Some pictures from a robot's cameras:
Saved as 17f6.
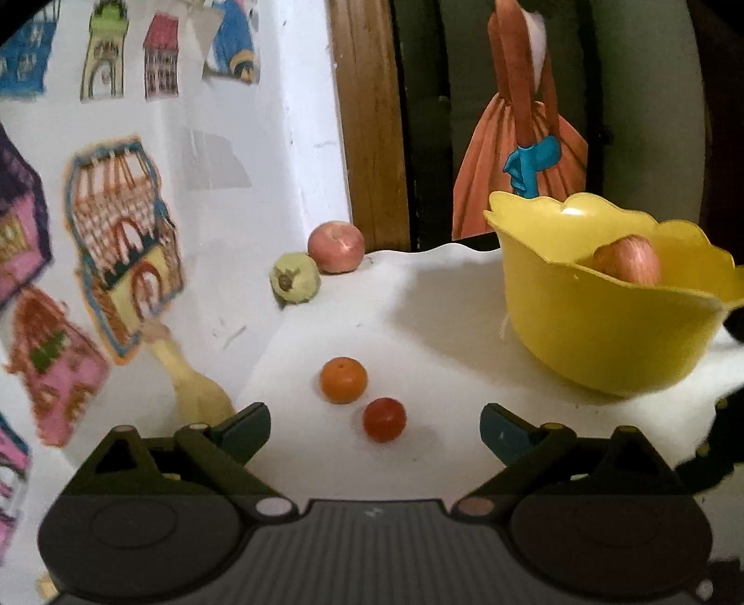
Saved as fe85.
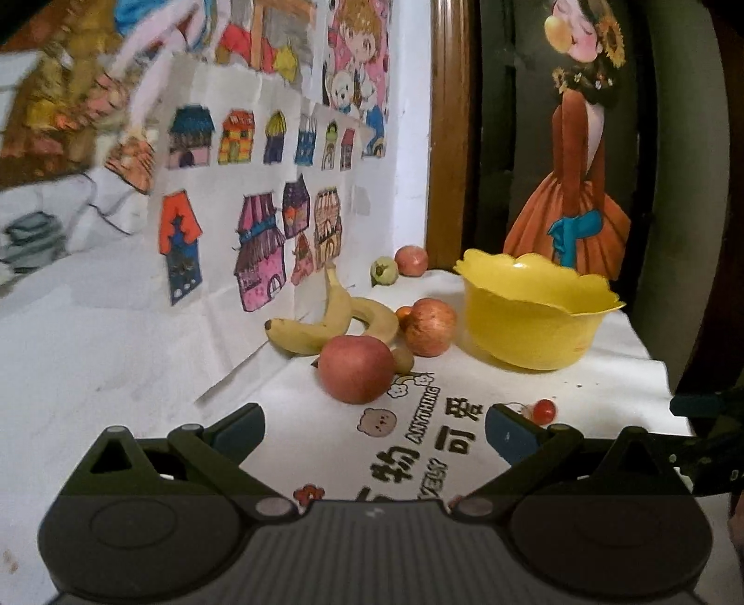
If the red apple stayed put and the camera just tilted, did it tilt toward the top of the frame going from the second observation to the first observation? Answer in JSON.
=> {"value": "no"}
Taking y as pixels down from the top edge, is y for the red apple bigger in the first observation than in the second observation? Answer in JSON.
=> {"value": "no"}
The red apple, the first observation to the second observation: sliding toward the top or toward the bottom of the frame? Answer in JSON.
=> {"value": "toward the bottom"}
